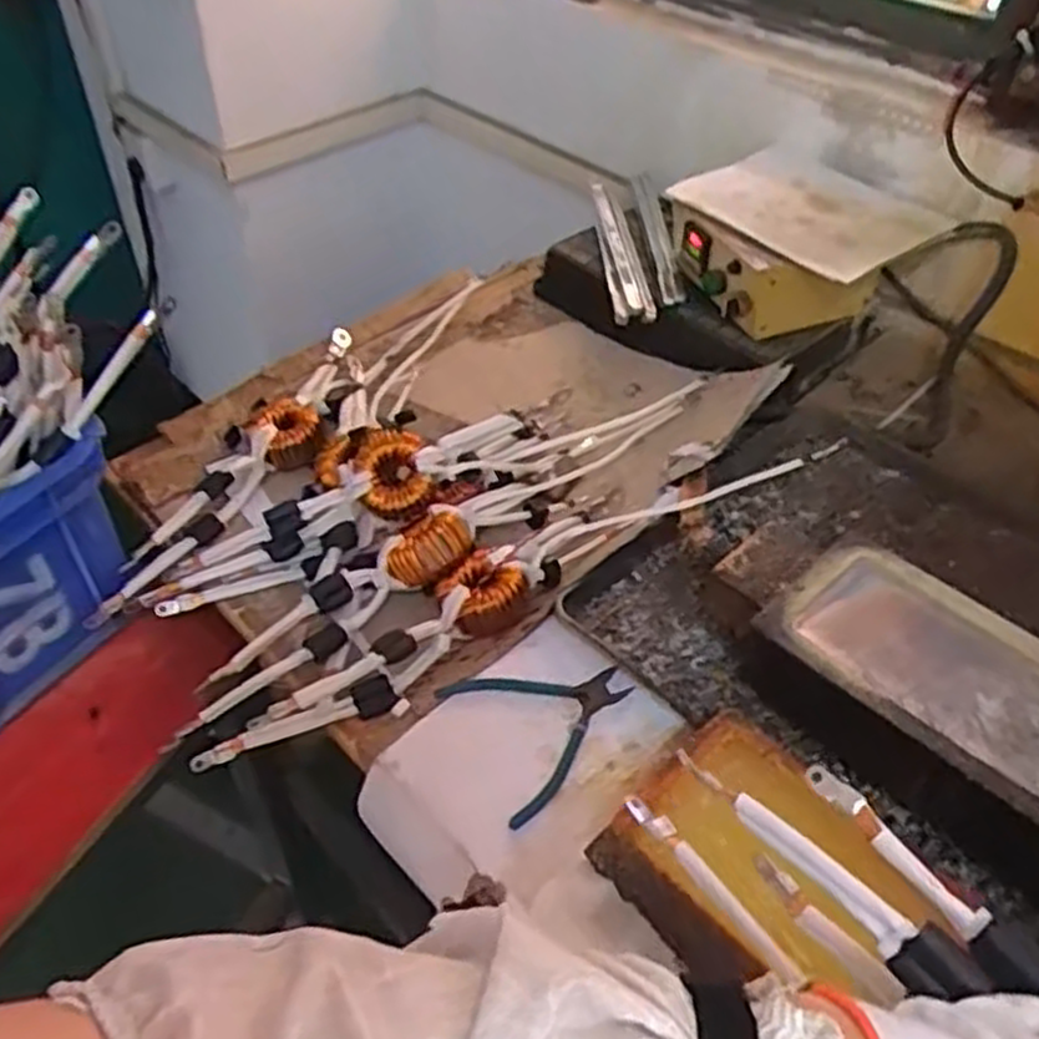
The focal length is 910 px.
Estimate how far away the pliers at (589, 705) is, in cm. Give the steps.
Opposite edges: (436, 696), (635, 687)
Actual size across the line of sight: about 15.3 cm
Apparent size = sqrt((635 - 436)^2 + (696 - 687)^2) = 199 px
Depth = focal length * actual size / apparent size = 910 * 15.3 / 199 = 70.0 cm
